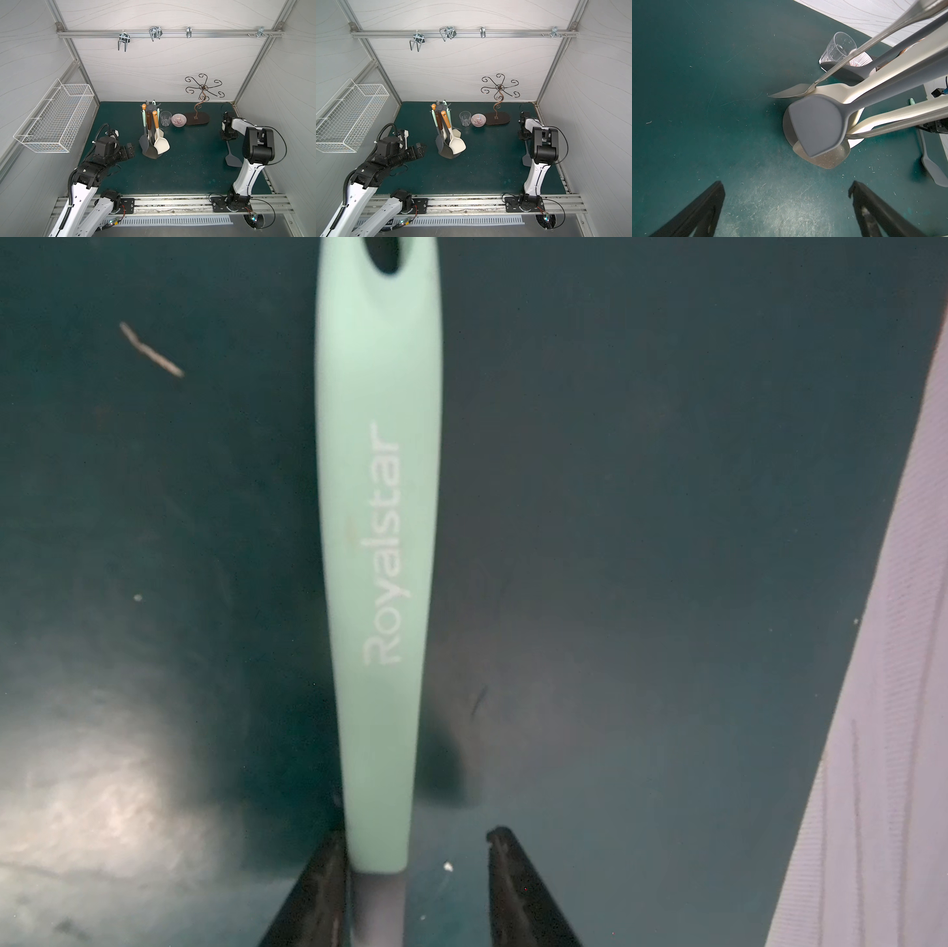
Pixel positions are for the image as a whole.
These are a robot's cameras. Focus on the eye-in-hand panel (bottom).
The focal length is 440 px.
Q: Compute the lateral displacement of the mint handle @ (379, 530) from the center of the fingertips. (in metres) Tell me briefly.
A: Best guess: 0.005 metres to the left.
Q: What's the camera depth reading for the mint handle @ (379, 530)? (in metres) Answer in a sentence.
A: The mint handle @ (379, 530) sits about 0.066 metres away.
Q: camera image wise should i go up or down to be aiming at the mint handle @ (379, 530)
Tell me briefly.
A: Up, in its own frame.
